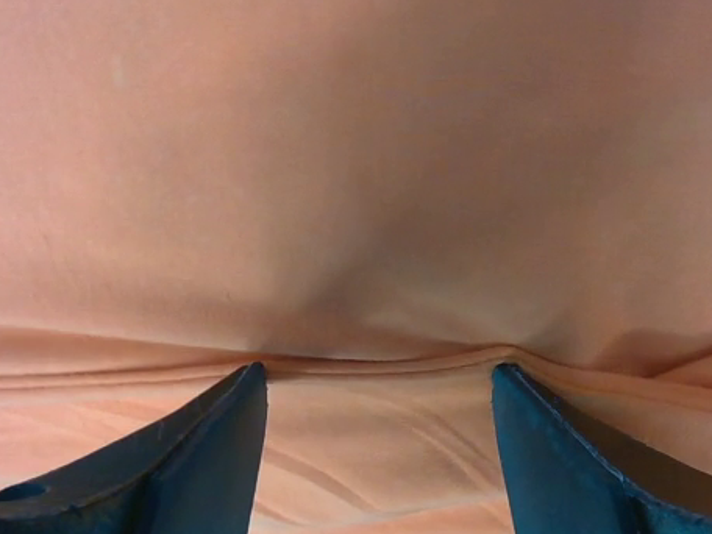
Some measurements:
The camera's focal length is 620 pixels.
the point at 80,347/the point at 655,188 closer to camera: point at 655,188
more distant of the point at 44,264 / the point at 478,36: point at 44,264
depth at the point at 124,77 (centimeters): 11.8
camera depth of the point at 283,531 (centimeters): 20.0
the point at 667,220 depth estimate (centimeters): 11.5
